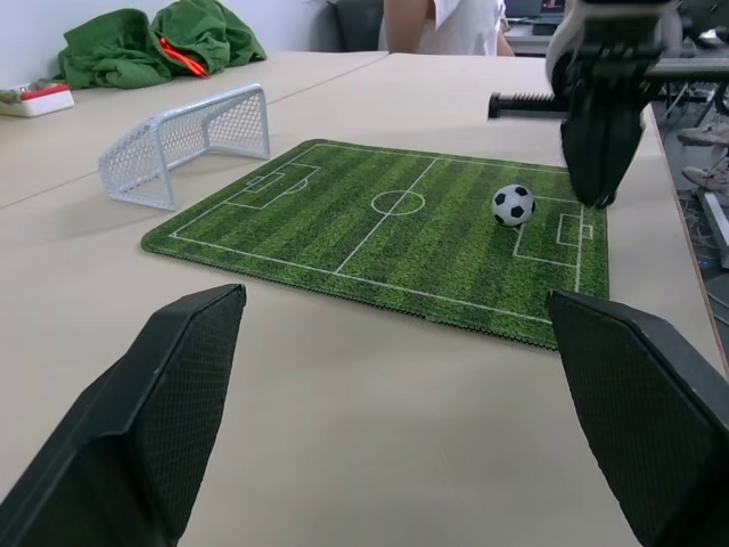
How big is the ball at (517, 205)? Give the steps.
Actual size ~ 2.4 cm
Edge pixels: (491, 205), (535, 205)
Size in pixels = 535 - 491 = 44 px
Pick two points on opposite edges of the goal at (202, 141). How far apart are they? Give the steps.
Actual size ~ 13.2 cm
Edge pixels: (106, 193), (267, 107)
Size in pixels = sqrt((267 - 106)**2 + (193 - 107)**2) = 183 px
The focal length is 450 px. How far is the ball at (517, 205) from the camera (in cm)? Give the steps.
Depth = focal length * actual size / size in pixels = 450 * 2.4 / 44 = 24.5 cm
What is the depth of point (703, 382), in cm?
6.1
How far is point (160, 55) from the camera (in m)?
0.651
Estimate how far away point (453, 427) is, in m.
0.140
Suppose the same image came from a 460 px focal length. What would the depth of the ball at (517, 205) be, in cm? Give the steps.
Depth = focal length * actual size / size in pixels = 460 * 2.4 / 44 = 25.1 cm
